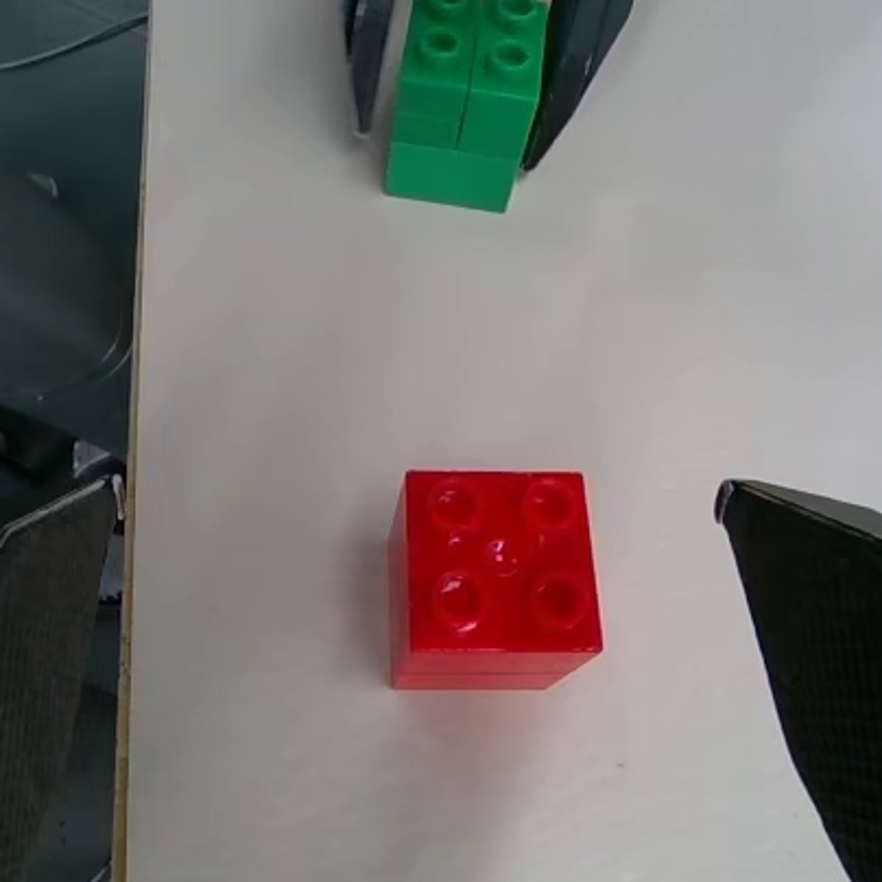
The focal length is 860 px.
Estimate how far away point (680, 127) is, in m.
0.233
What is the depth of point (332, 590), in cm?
17.5
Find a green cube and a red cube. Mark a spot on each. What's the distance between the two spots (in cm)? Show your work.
Green cube: pixel (503, 94), depth ≈ 18.1 cm
Red cube: pixel (494, 590), depth ≈ 13.6 cm
Gap across the image ≈ 9.8 cm
Depth gap = 18.1 - 13.6 = 4.5 cm
Distance = sqrt(gap across the image^2 + depth gap^2) = sqrt(9.8^2 + 4.5^2) = 10.8 cm
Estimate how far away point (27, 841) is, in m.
0.073
